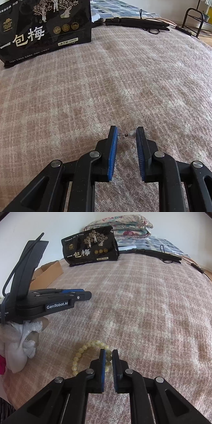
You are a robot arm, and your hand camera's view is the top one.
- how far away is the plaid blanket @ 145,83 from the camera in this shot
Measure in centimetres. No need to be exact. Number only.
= 18
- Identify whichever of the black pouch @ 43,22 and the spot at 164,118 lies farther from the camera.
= black pouch @ 43,22
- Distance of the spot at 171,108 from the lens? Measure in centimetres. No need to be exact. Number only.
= 15
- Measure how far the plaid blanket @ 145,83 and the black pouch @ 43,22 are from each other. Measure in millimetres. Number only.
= 243
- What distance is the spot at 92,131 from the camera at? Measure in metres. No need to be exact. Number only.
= 0.14
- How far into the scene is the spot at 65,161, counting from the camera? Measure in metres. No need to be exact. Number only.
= 0.12
